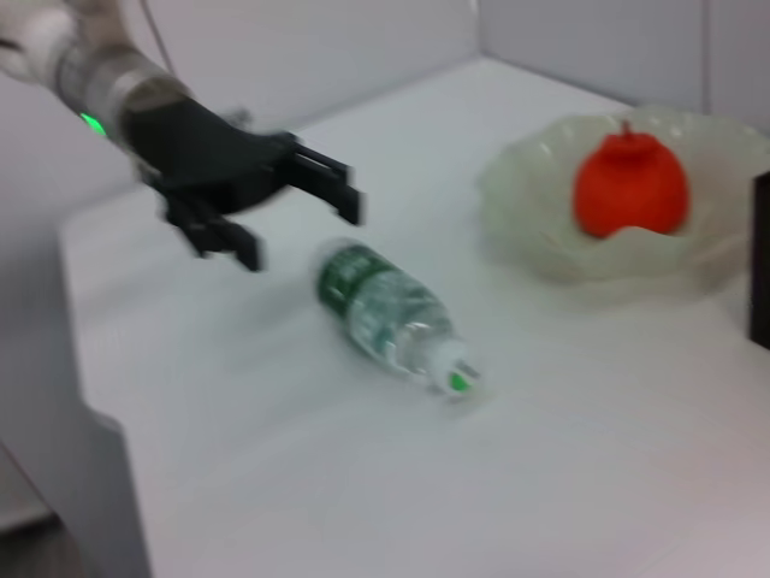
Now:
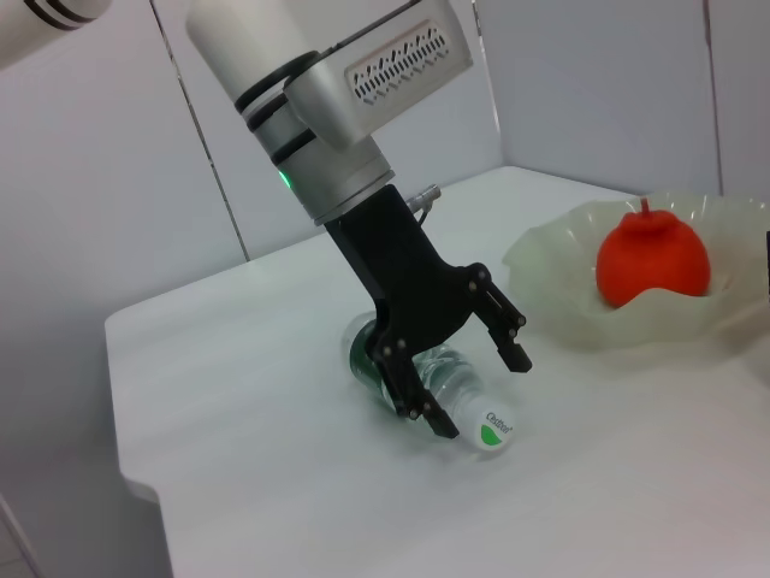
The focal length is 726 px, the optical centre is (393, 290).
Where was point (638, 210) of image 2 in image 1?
[619, 131]
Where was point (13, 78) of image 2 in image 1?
out of view
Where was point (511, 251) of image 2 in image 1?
[485, 172]
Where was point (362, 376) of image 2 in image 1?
[329, 310]
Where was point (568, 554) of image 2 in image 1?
[532, 509]
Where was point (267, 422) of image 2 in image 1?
[232, 352]
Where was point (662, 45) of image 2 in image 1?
out of view
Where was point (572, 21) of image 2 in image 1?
out of view
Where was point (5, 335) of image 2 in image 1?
out of view
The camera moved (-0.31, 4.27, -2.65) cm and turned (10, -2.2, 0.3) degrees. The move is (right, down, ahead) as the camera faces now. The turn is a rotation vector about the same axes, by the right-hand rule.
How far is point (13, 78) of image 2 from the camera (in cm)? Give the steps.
In image 1: out of view, so can't triangulate
Depth ~ 82.4 cm
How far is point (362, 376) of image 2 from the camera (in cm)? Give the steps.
In image 1: (329, 310)
Lens distortion: small
With the camera's turn undone = (329, 310) rotated by (-10, 2.2, -0.3) degrees = (357, 439)
Parallax in y = 439 - 376 = 63 px
Pixels from centre = 439 - 290 = 149 px
Depth = (focal length * move down - pixels from centre * move ahead) / parallax = (726 * 4.27 - 149 * (-2.65)) / 63 = (3100.02 - (-394.85)) / 63 = 3494.87 / 63 = 55.5 cm
